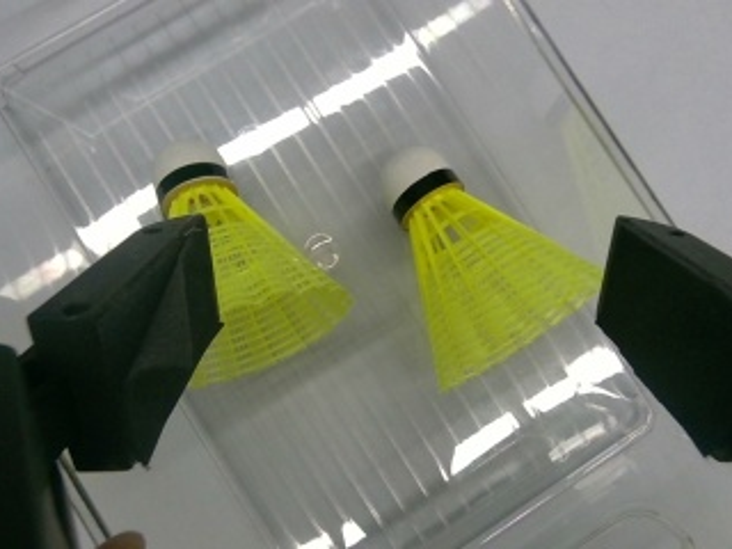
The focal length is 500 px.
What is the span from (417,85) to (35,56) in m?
0.150

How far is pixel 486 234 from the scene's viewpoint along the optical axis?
151mm

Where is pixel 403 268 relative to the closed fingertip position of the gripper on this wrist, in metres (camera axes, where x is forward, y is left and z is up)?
(0.086, -0.005, -0.002)

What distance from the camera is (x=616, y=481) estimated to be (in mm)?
189

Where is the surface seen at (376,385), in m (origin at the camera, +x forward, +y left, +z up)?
(0.190, -0.004, -0.042)

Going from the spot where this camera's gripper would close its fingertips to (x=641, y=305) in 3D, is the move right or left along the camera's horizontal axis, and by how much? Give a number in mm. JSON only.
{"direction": "right", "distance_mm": 41}

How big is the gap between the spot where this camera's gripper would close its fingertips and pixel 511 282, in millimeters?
45

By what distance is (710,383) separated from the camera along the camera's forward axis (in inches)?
2.91

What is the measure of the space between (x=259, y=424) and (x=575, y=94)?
0.180 metres

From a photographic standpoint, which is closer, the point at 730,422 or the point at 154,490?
the point at 730,422

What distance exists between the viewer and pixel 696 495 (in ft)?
0.618

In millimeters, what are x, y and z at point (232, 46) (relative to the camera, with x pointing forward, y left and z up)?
(198, 53, 90)

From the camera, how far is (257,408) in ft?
0.624

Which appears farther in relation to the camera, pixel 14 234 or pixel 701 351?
pixel 14 234

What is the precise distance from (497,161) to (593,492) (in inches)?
5.32

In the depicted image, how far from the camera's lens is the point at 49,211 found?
195mm

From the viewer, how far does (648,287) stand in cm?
8.6

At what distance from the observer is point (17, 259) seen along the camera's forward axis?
0.636 ft

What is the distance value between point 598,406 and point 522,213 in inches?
3.19

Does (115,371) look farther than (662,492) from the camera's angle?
No

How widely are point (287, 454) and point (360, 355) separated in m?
0.046

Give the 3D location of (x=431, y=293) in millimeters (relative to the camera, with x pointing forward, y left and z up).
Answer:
(157, -21, -6)

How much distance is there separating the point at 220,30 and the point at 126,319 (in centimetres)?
16.4

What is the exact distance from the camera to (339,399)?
0.624ft

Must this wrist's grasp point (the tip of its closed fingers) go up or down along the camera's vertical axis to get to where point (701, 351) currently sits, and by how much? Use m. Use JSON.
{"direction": "down", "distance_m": 0.017}
